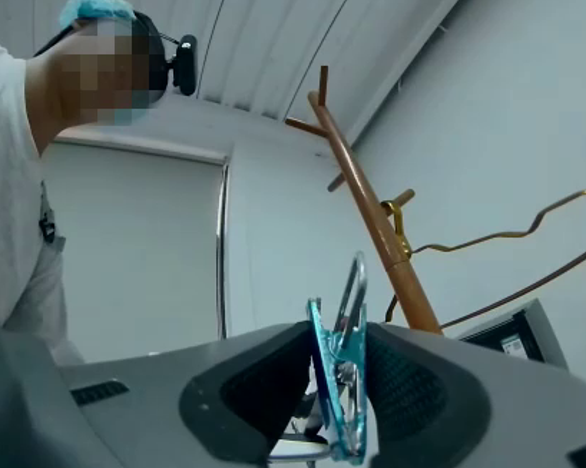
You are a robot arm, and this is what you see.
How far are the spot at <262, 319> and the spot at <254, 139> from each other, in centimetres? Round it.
approx 137cm

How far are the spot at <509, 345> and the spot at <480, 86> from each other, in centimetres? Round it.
approx 137cm

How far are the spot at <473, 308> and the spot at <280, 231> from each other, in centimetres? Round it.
approx 116cm

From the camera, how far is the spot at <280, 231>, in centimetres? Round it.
124cm, roughly.

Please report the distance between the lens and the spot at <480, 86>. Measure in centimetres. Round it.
That's 81cm.

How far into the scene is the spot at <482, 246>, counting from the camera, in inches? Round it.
Looks like 34in.

